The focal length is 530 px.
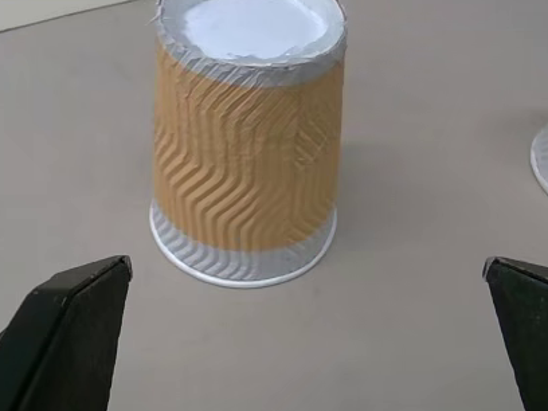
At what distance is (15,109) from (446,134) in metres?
0.20

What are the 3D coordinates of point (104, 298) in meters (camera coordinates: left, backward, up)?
(0.028, -0.087, -0.015)

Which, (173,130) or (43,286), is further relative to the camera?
(173,130)

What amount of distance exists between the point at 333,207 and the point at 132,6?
0.633 ft

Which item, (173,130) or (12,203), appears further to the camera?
(12,203)

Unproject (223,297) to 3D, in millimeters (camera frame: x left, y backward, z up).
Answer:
(18, -187, -33)

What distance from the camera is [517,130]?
0.839 feet

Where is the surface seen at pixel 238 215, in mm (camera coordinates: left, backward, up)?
(11, -171, -3)

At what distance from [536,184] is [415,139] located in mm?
56

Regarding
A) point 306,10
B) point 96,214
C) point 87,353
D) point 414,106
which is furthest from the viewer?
point 414,106

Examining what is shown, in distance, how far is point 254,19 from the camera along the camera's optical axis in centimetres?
15.6

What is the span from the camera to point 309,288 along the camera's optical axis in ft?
0.63

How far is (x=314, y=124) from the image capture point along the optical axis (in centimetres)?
16.0

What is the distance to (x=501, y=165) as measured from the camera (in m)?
0.24

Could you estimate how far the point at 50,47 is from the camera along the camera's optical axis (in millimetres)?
283

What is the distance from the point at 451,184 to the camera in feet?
0.76

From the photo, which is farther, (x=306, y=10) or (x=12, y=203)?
(x=12, y=203)

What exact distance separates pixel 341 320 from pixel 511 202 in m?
0.10

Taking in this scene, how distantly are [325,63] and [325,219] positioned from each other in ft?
0.20

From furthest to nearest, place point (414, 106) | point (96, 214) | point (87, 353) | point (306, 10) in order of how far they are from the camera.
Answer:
1. point (414, 106)
2. point (96, 214)
3. point (306, 10)
4. point (87, 353)

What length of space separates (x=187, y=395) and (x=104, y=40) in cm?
20.5

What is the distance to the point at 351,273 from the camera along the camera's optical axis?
0.646 feet

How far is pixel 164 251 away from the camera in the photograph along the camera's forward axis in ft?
0.65
